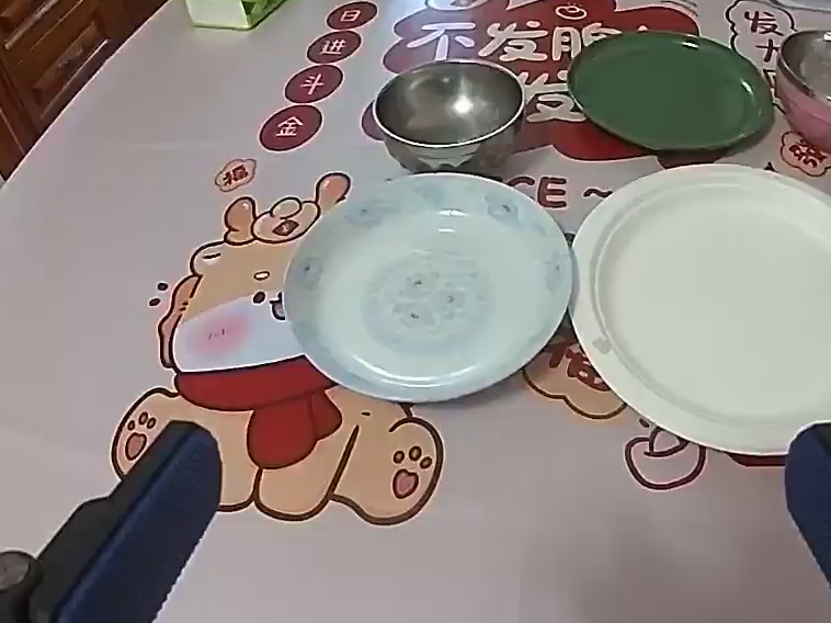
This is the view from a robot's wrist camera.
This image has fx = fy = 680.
Would you mind estimating how wide the pale blue patterned plate @ (429,284) is?
(A) 308 mm (B) 179 mm
B
which one is more distant the green plate @ (670,92) or the white plate @ (741,305)
(A) the white plate (B) the green plate
B
